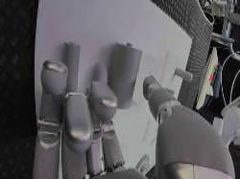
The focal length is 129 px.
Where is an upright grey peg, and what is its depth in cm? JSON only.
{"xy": [125, 71], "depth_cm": 14.2}
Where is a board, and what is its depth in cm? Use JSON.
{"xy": [95, 10], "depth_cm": 11.7}
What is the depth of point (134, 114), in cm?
23.0
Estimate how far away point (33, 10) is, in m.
0.081
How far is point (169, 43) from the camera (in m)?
0.244
